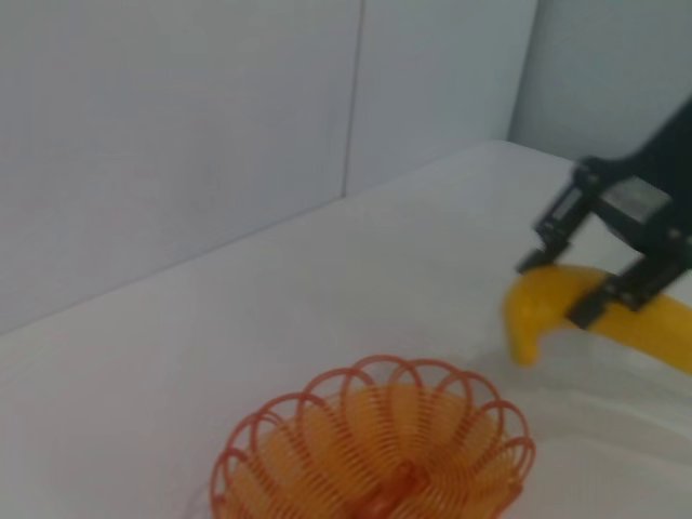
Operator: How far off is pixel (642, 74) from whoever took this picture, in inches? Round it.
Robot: Estimated at 33 inches.
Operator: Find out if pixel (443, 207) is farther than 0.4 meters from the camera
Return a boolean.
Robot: true
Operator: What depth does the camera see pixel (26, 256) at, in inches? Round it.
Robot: About 18 inches.
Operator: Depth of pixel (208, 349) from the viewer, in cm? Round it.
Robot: About 47 centimeters.
